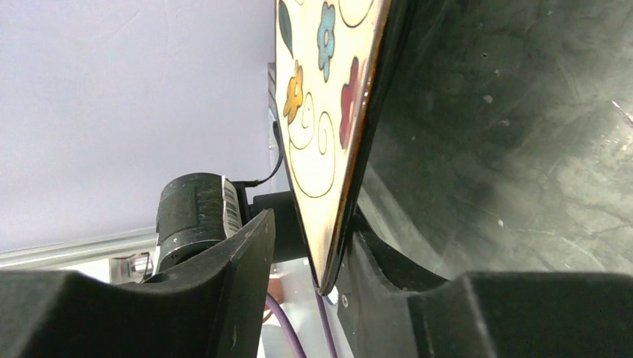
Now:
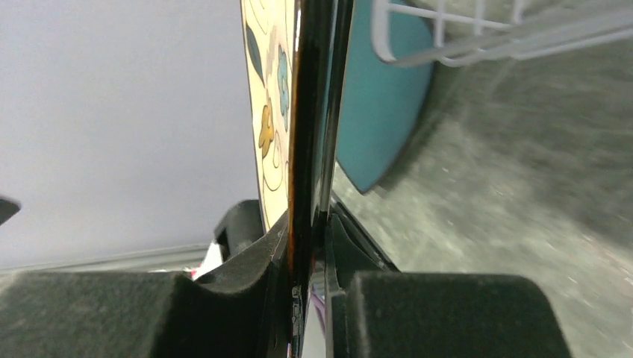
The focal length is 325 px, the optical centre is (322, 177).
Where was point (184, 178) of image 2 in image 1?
[173, 145]
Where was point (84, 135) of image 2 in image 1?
[42, 101]
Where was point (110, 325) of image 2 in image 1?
on the gripper
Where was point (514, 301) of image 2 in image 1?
on the gripper
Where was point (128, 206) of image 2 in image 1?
[118, 181]
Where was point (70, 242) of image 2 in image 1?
[67, 222]
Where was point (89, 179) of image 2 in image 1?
[64, 153]
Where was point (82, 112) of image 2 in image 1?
[29, 73]
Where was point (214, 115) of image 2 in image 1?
[192, 63]
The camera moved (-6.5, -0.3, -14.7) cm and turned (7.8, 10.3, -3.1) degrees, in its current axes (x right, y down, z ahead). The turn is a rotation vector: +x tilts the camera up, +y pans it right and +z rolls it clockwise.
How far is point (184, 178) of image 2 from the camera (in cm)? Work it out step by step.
Same point in image 1: (173, 145)
Lens distortion: small
With the camera's turn undone = (173, 145) rotated by (-7.8, -10.3, 3.1) degrees = (97, 178)
Disparity in x = 97 - 184 = -87 px
Pixels from centre = 97 - 322 = -225 px
Depth = (focal length × move right - pixels from centre × move ahead) / disparity = (325 × (-6.5) - (-225) × (-14.7)) / (-87) = (-2112.5 - 3307.5) / (-87) = -5420 / (-87) = 62.3 cm
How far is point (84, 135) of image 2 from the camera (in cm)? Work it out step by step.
Same point in image 1: (42, 101)
Lens distortion: small
With the camera's turn undone = (42, 101) rotated by (-7.8, -10.3, 3.1) degrees = (-64, 117)
Disparity in x = -64 - 84 = -148 px
Pixels from centre = -64 - 322 = -386 px
Depth = (focal length × move right - pixels from centre × move ahead) / disparity = (325 × (-6.5) - (-386) × (-14.7)) / (-148) = (-2112.5 - 5674.2) / (-148) = -7786.7 / (-148) = 52.6 cm
